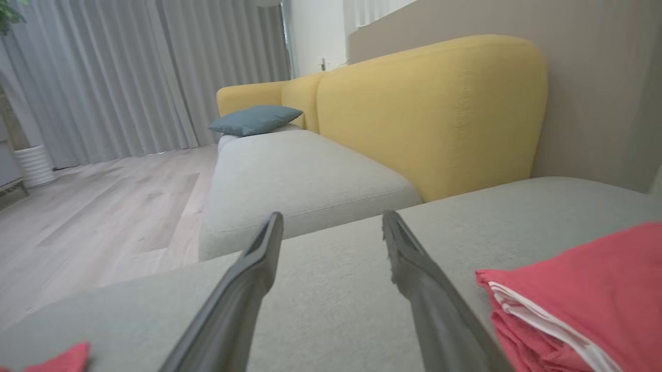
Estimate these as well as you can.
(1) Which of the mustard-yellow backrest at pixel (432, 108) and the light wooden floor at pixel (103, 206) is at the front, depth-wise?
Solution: The mustard-yellow backrest.
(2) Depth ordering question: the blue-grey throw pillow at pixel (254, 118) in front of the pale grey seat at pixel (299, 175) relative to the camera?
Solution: Nope.
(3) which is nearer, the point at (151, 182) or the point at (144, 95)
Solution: The point at (151, 182).
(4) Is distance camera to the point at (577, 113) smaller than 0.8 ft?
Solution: Nope.
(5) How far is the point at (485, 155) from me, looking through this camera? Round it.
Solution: About 2 ft.
